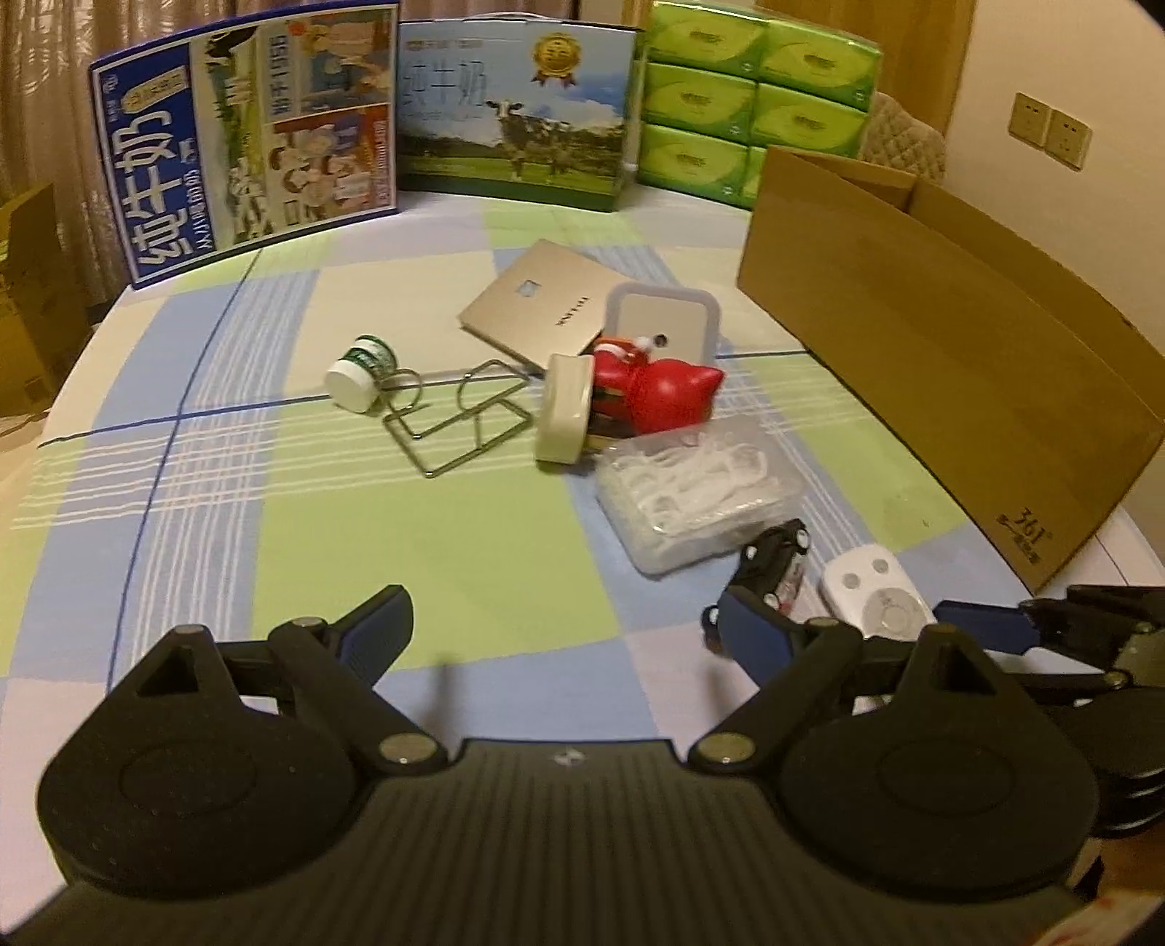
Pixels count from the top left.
Q: In a frame centered on the red toy located at (653, 395) with image x pointing right, is the x coordinate of the white remote control located at (867, 589) positive or negative?
A: positive
B: negative
A: A
Q: If the red toy located at (653, 395) were pushed straight away from the white remote control located at (867, 589), which way would it move from the camera's view, left or right?
A: left
B: right
A: A
